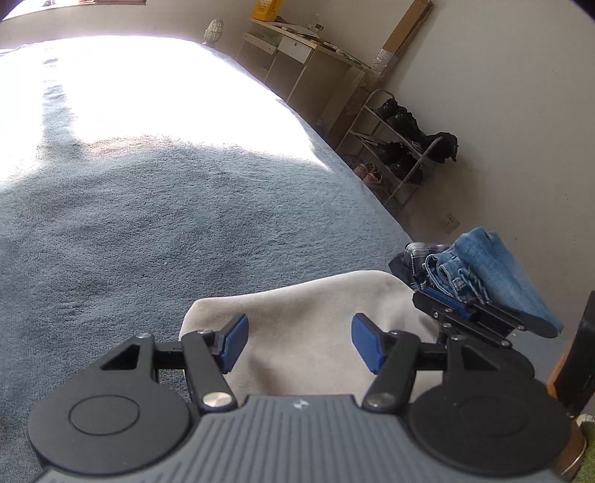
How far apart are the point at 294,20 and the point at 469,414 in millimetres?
2295

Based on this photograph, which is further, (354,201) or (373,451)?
(354,201)

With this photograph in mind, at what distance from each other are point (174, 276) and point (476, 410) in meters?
0.232

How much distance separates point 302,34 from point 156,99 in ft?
4.588

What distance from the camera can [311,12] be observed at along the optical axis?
1507mm

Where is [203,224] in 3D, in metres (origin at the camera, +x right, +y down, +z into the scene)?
(-0.103, -0.025, 0.280)

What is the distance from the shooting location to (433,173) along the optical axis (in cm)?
135.3

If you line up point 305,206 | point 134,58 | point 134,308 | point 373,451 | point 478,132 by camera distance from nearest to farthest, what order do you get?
point 373,451
point 134,308
point 305,206
point 134,58
point 478,132

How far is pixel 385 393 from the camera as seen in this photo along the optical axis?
0.202ft

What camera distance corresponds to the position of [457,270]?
10.98 inches

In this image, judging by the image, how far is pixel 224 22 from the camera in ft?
4.347

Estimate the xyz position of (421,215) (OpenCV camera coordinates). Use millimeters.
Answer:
(677, -185, 1456)

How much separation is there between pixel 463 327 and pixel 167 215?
0.296 meters

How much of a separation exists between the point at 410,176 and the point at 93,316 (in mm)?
1406

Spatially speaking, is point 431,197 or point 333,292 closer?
point 333,292

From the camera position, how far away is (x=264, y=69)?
1609mm

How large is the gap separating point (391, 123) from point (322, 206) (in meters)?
1.089

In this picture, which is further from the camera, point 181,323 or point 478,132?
point 478,132

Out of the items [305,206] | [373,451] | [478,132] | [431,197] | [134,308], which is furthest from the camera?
[431,197]

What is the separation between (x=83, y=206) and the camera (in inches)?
8.35

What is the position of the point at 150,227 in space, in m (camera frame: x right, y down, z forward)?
(-0.146, -0.020, 0.238)

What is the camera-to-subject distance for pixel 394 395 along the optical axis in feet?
0.199

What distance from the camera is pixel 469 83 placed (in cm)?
108.4
